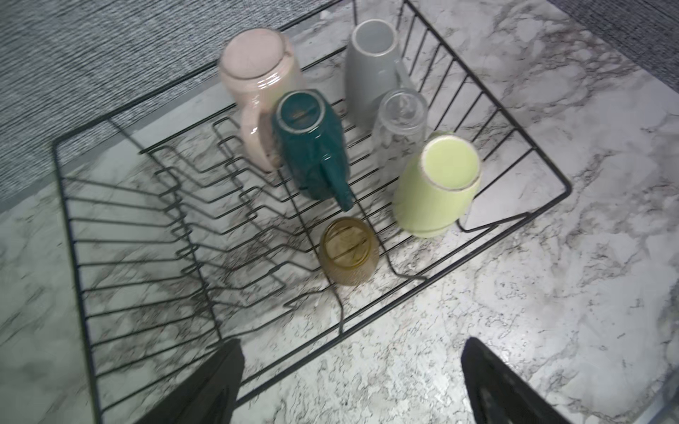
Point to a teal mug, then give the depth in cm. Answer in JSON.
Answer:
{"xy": [311, 147], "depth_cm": 23.2}

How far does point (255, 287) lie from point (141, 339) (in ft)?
0.526

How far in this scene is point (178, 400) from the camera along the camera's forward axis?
0.221 feet

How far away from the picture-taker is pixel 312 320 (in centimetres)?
30.8

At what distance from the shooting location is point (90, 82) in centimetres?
37.5

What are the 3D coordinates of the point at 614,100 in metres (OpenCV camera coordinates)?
(0.414, -0.173, 0.370)

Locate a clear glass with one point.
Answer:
[400, 121]

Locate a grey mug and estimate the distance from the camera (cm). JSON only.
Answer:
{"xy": [371, 63], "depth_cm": 26.2}

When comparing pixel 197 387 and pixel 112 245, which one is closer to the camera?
pixel 197 387

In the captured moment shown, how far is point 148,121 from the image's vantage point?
1.368ft

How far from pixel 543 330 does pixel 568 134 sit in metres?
0.275

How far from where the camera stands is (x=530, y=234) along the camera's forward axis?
322 millimetres

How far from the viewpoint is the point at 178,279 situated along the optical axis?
13.12 inches

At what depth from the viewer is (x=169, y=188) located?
0.375 meters

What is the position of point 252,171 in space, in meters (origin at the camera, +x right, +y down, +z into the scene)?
(-0.152, -0.067, 0.372)

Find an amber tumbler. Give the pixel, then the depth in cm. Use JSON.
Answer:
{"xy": [349, 253], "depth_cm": 22.3}

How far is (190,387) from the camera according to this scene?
2.82 inches

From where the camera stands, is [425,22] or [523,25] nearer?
[425,22]

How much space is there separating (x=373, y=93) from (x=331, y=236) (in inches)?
6.99

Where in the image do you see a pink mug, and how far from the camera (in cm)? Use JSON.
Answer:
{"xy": [257, 70], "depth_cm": 24.2}

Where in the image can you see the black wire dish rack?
(67,204)

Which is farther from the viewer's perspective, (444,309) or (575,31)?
(575,31)

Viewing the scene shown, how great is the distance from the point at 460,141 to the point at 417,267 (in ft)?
0.532
